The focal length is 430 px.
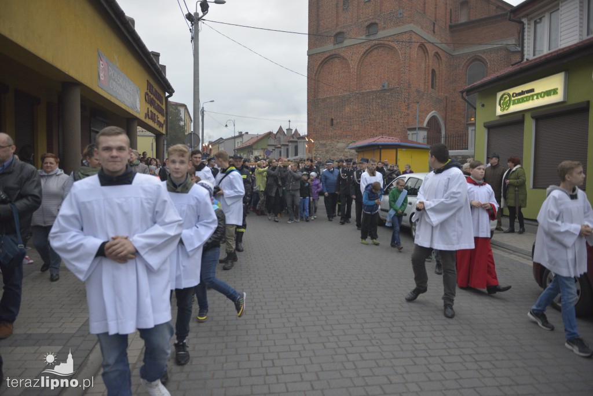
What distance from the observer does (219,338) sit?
4344 millimetres

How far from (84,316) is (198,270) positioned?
83.2 inches

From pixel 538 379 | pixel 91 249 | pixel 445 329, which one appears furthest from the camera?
pixel 445 329

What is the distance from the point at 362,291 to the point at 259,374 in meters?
2.78

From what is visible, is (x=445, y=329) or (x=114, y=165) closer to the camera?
(x=114, y=165)

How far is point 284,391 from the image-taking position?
3.30 meters

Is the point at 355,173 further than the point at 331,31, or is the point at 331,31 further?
the point at 331,31

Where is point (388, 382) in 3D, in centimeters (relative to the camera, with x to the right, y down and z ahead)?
(74, 148, 345)

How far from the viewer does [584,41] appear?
1156cm

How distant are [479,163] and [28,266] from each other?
741 cm

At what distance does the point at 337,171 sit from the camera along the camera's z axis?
49.1ft

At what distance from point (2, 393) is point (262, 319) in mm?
2487

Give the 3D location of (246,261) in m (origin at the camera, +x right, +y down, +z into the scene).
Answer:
(-0.94, 1.20, 8.13)

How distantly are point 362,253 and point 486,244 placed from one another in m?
3.29

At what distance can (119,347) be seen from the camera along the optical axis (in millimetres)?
2635

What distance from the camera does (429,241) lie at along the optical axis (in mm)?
5215

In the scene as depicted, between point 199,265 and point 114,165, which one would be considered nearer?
point 114,165

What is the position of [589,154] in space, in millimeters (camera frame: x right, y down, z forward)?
(7793, -1156, 11398)

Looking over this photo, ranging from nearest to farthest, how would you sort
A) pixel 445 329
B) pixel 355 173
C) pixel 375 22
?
pixel 445 329
pixel 355 173
pixel 375 22

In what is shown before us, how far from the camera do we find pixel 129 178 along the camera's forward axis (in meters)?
2.58

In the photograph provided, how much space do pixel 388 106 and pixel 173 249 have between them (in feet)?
101

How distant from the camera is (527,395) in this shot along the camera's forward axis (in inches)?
129

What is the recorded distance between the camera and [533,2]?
1466cm
